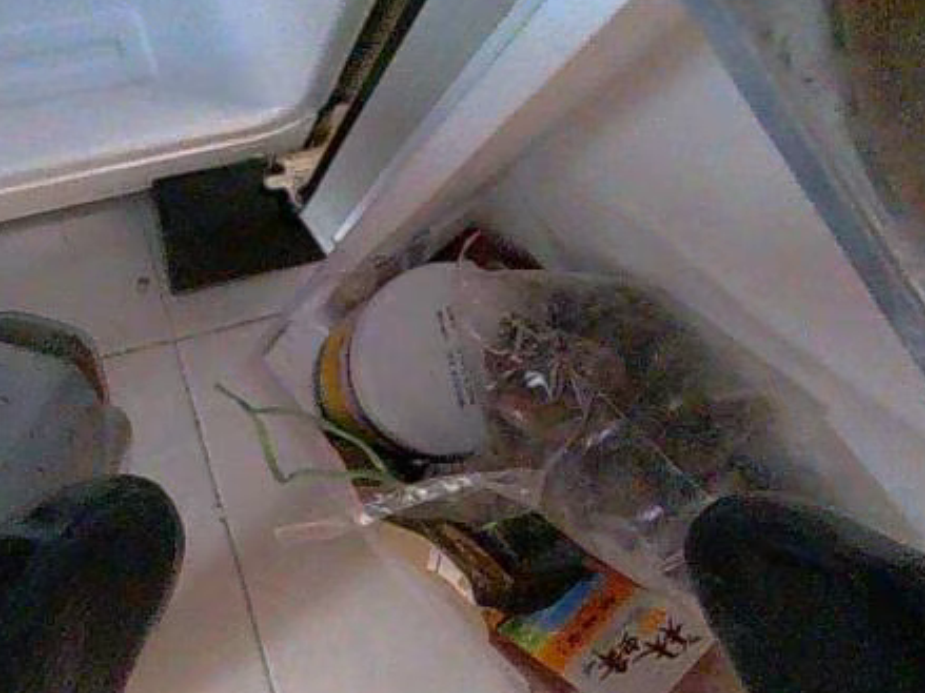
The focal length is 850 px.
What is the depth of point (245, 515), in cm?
53.7
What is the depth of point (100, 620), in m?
0.081
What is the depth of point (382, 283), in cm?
40.8
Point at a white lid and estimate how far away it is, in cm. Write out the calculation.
Location: (416, 375)
Edges: (409, 273), (419, 452)
Apparent size = sqrt((419 - 409)^2 + (452 - 273)^2) = 179 px
Physical size: about 7.5 cm
Distance from the camera = focal length * physical size / apparent size = 850 * 7.5 / 179 = 35.6 cm
